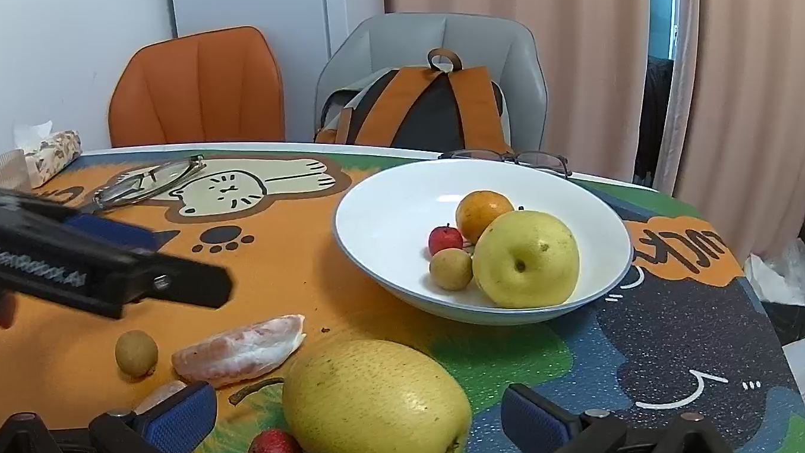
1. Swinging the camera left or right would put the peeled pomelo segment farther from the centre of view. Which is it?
right
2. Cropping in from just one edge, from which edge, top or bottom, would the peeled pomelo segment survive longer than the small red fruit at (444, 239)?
top
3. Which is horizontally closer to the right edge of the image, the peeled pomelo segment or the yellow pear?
the yellow pear
